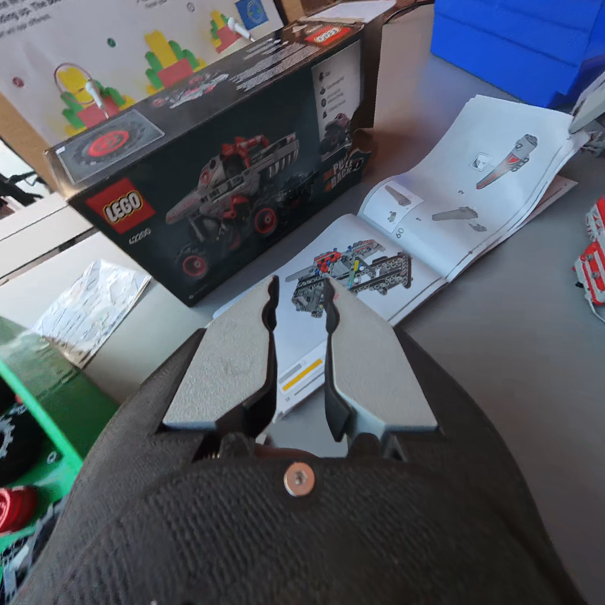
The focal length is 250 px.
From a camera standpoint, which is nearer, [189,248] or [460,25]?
[189,248]

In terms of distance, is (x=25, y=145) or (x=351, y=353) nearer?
(x=351, y=353)

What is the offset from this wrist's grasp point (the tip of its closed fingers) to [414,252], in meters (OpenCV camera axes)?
(0.113, -0.035, 0.103)

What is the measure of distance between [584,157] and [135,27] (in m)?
0.487

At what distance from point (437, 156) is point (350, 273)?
195 millimetres

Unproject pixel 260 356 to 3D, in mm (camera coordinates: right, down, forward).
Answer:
(-14, 18, 82)

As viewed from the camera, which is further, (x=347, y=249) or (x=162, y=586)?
(x=347, y=249)

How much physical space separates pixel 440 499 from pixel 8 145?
0.382m

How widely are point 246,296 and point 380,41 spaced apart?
36.1cm

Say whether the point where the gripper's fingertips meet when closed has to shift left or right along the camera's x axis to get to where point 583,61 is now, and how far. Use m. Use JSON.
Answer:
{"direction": "right", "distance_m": 0.310}

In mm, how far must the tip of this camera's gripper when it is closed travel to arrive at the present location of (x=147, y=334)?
207

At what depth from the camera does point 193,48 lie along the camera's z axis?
0.868 feet

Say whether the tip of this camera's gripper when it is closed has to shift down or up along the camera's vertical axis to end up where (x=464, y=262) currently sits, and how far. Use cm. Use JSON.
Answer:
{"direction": "up", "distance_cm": 2.1}

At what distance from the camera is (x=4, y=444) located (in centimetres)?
20.5

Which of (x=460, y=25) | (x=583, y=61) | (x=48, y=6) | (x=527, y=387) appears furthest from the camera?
(x=460, y=25)

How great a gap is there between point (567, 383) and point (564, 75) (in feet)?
1.180

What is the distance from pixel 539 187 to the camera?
0.238 m

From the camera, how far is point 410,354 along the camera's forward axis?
8.4 centimetres

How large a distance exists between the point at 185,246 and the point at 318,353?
0.150 meters

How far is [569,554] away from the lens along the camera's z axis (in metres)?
0.145

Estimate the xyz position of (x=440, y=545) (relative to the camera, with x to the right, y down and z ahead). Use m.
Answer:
(0.023, 0.040, 0.042)

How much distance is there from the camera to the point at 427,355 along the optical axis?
0.083 m

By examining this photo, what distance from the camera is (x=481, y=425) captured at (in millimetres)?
63

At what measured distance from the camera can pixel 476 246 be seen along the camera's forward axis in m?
0.233

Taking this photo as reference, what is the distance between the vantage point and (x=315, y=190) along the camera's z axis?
28.7cm

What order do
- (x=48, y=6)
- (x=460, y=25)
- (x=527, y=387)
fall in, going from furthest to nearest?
(x=460, y=25) > (x=48, y=6) > (x=527, y=387)

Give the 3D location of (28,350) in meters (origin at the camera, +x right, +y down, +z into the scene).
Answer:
(-0.225, 0.039, 0.208)
